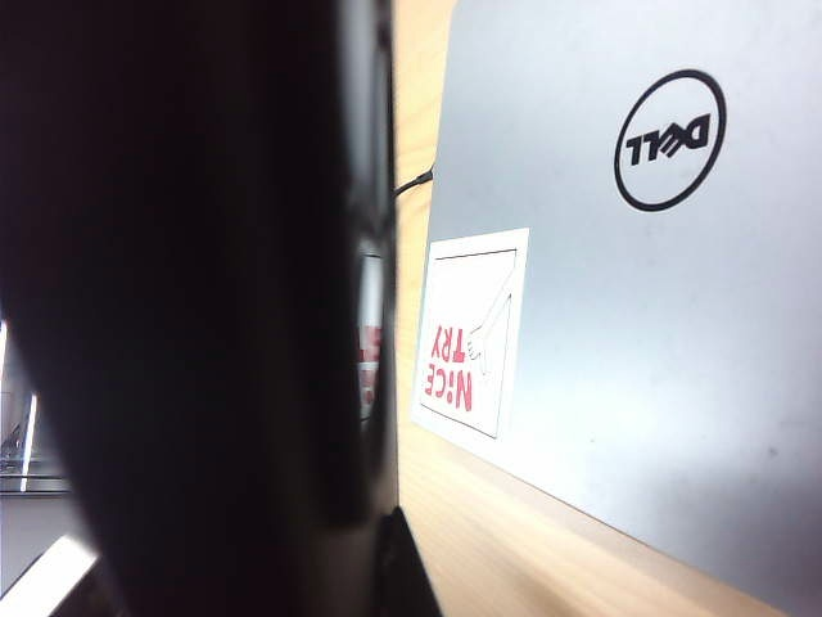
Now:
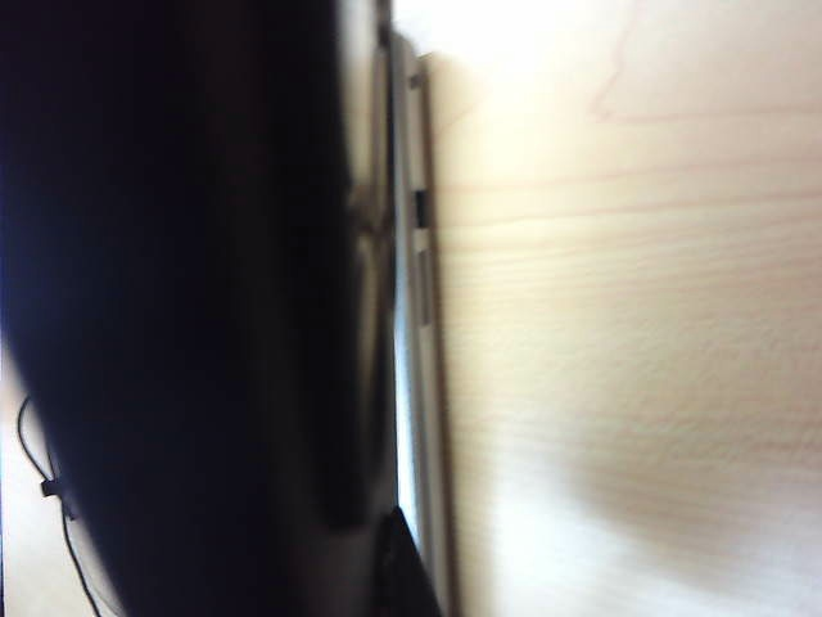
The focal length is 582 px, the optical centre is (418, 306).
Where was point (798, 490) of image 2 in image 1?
out of view
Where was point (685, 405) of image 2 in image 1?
out of view
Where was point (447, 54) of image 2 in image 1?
out of view
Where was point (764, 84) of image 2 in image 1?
out of view
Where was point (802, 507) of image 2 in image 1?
out of view
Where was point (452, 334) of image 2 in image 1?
out of view
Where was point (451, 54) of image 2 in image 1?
out of view
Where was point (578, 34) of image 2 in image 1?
out of view
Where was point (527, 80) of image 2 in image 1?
out of view
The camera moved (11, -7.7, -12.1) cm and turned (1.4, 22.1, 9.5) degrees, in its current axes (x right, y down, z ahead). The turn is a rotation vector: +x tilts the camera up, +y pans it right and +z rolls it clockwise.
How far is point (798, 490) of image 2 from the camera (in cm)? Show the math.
Same point in image 1: out of view, so can't triangulate
Depth by eye ≈ 13.4 cm
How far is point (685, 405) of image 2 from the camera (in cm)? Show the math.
Same point in image 1: out of view, so can't triangulate
Depth by eye ≈ 15.2 cm
